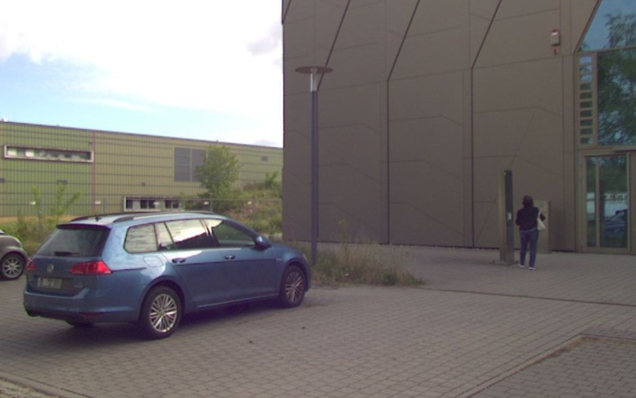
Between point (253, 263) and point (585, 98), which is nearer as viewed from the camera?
point (253, 263)

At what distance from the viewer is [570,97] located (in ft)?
59.8

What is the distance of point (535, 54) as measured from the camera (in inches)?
740

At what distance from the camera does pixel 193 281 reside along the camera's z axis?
8.71 m

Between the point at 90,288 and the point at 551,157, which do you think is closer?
the point at 90,288

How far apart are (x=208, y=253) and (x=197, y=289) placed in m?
0.56

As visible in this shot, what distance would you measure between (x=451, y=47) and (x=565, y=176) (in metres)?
4.82

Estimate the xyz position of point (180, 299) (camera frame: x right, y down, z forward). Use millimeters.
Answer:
(-1699, 1212, 8595)

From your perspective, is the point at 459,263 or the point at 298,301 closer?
the point at 298,301

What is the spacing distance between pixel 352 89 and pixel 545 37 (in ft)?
20.0

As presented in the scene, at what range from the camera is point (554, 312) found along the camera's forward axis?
32.0 ft

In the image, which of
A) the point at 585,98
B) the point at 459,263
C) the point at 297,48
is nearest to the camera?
the point at 459,263

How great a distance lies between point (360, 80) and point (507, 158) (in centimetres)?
543

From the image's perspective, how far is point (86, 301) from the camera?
7.67 metres

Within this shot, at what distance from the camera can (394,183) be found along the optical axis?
2133 centimetres

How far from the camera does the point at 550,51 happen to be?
1856 centimetres

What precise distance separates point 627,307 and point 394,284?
3.90 meters

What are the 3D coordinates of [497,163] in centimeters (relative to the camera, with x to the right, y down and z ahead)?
(484, -94, 1939)

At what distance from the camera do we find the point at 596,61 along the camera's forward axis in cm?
1790

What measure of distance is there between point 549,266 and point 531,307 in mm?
5684

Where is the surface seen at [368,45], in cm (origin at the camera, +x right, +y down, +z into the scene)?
(156, -463, 2195)

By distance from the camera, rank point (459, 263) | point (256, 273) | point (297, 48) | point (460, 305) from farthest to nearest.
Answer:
point (297, 48), point (459, 263), point (460, 305), point (256, 273)

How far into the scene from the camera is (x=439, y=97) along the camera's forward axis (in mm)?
20504
